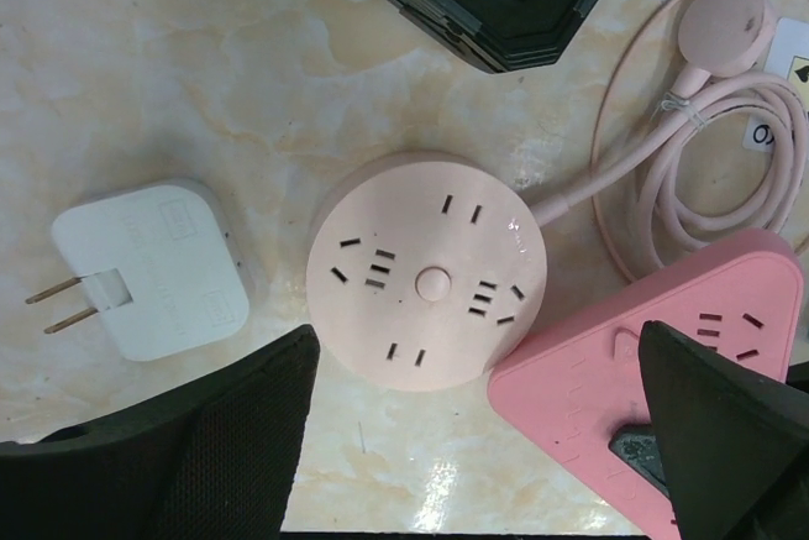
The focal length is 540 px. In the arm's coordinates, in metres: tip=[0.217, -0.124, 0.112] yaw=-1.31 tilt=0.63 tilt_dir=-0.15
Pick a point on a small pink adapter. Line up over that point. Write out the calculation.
Small pink adapter: pixel (566, 389)
Where the gripper would land: (431, 263)
Gap right in the picture ≈ 0.046 m
Gap up in the picture ≈ -0.045 m
Picture right, in the arm's axes = (cos(yaw), sin(yaw)) = (cos(-1.31), sin(-1.31)) = (0.258, -0.966)
Picture up, in the arm's axes = (-sin(yaw), cos(yaw)) = (0.966, 0.258)
Move = gap right · picture right + gap up · picture up = 0.046 · (0.258, -0.966) + (-0.045) · (0.966, 0.258) = (-0.032, -0.056) m
Target = tip + move = (0.217, -0.124) + (-0.032, -0.056) = (0.185, -0.180) m
Distance to move = √((-0.032)² + (-0.056)²) = 0.064 m
Already lined up (within 0.02 m)? 0.064 ≥ 0.02, so no
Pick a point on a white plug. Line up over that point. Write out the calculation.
White plug: pixel (147, 247)
Where the gripper would land: (431, 263)
Gap right in the picture ≈ -0.104 m
Gap up in the picture ≈ 0.011 m
Picture right, in the arm's axes = (cos(yaw), sin(yaw)) = (cos(-1.31), sin(-1.31)) = (0.258, -0.966)
Picture up, in the arm's axes = (-sin(yaw), cos(yaw)) = (0.966, 0.258)
Move = gap right · picture right + gap up · picture up = -0.104 · (0.258, -0.966) + 0.011 · (0.966, 0.258) = (-0.016, 0.103) m
Target = tip + move = (0.217, -0.124) + (-0.016, 0.103) = (0.201, -0.021) m
Distance to move = √((-0.016)² + 0.103²) = 0.104 m
Already lined up (within 0.02 m)? 0.104 ≥ 0.02, so no
